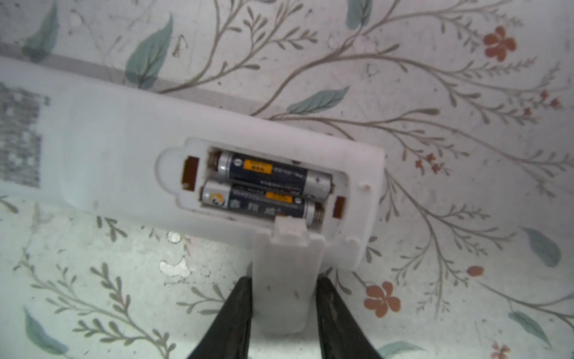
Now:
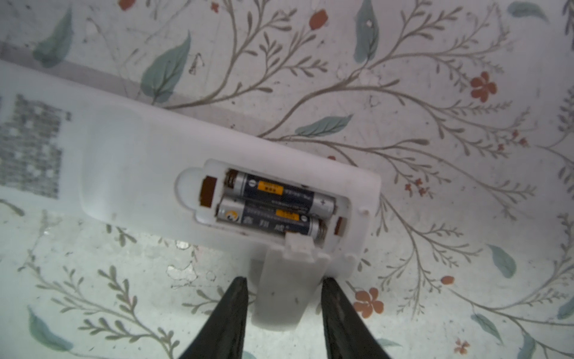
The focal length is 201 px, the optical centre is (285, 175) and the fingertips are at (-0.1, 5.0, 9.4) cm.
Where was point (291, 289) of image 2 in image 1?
[288, 281]
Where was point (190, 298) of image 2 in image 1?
[185, 296]
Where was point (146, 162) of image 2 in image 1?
[125, 144]
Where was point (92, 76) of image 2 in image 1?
[78, 67]
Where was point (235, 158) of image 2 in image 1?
[217, 134]
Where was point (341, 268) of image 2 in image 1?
[343, 254]
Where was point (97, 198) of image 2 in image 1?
[78, 185]
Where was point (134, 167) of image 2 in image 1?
[112, 150]
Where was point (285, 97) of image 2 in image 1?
[274, 73]
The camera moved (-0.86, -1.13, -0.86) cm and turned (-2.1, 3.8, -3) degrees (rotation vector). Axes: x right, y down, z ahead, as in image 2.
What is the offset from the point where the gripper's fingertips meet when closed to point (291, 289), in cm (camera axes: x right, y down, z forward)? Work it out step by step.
Match in image 1: (288, 281)
Lens distortion: small
Without the rotation = (288, 281) rotated by (2.1, -3.8, 3) degrees = (269, 272)
Parallax in x = 269 - 291 = -22 px
Pixels from centre = 269 - 285 = -16 px
Depth = (focal length × move right - pixels from centre × move ahead) / parallax = (201 × (-0.86) - (-16) × (-0.86)) / (-22) = (-172.86 - 13.76) / (-22) = -186.62 / (-22) = 8.5 cm
Right of the camera ≈ 0.3 cm
Down from the camera ≈ 4.6 cm
Offset = (right, down, depth) - fingertips = (0.3, 4.6, 8.5) - (-0.1, 5.0, 9.4) = (0.4, -0.4, -0.9) cm
Is that point where the fingertips would close? yes
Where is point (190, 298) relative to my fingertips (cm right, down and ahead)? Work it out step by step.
Match in image 1: (185, 296)
Lens distortion: small
Without the rotation = (185, 296) rotated by (2.1, -3.8, 3) degrees = (164, 285)
Parallax in x = 164 - 190 = -26 px
Pixels from centre = 164 - 285 = -121 px
Depth = (focal length × move right - pixels from centre × move ahead) / parallax = (201 × (-0.86) - (-121) × (-0.86)) / (-26) = (-172.86 - 104.06) / (-26) = -276.92 / (-26) = 10.7 cm
Right of the camera ≈ -5.1 cm
Down from the camera ≈ 6.2 cm
Offset = (right, down, depth) - fingertips = (-5.1, 6.2, 10.7) - (-0.1, 5.0, 9.4) = (-5.0, 1.2, 1.3) cm
Is that point where the fingertips would close? maybe
